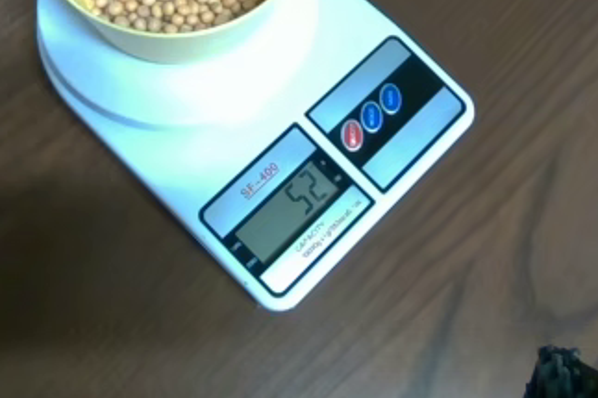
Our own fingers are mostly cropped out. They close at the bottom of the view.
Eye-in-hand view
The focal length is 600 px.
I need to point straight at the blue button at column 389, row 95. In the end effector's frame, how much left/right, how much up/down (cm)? 7.1 centimeters to the right, 2.3 centimeters down.
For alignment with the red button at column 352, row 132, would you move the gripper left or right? Right.
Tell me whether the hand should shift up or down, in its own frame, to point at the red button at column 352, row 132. Down.
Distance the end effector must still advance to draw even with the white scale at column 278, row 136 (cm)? 20.2 centimeters.
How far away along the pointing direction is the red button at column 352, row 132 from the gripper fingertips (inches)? 8.2 inches.
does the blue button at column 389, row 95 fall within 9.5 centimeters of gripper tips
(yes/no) No.
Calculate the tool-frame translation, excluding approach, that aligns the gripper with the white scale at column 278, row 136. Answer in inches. 0.6 inches to the right, 1.5 inches down.
